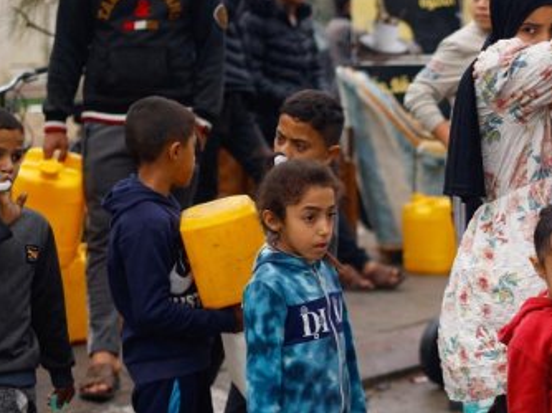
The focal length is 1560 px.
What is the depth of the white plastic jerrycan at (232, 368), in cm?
482.4
